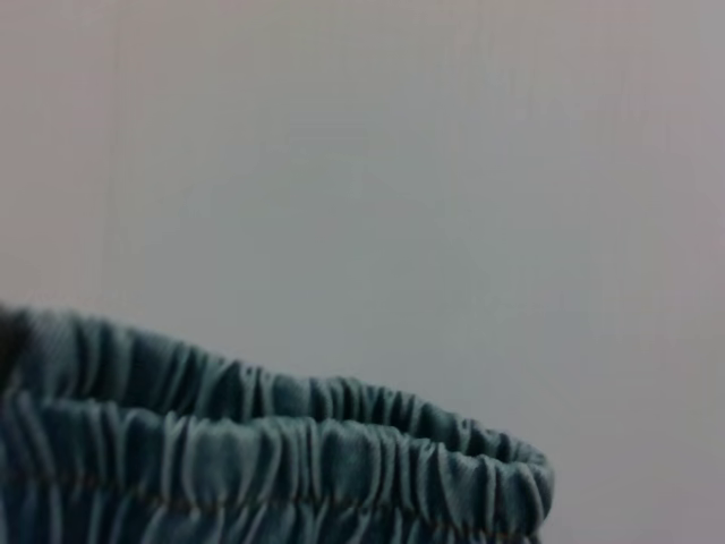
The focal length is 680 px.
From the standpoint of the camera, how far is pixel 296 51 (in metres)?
0.493

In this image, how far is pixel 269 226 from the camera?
490 millimetres

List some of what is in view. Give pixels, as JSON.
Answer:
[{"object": "ruffled waist", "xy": [284, 455]}]

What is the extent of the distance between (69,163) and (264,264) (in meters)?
0.238

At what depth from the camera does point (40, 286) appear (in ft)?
2.066

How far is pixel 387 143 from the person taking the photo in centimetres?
44.8

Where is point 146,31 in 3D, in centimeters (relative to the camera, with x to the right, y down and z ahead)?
(-17.8, -19.3, 55.2)

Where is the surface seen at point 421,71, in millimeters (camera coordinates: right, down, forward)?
(34, -132, 449)

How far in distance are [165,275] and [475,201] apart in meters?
0.257

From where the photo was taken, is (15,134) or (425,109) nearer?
(425,109)

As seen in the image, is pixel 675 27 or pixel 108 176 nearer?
pixel 675 27

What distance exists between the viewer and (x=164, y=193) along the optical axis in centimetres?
54.6

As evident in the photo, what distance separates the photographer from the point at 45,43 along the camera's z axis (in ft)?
1.974

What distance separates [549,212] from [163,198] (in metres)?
0.306

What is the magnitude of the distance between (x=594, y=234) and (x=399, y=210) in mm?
120

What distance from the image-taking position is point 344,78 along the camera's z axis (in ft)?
1.543

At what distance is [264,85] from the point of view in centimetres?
49.9
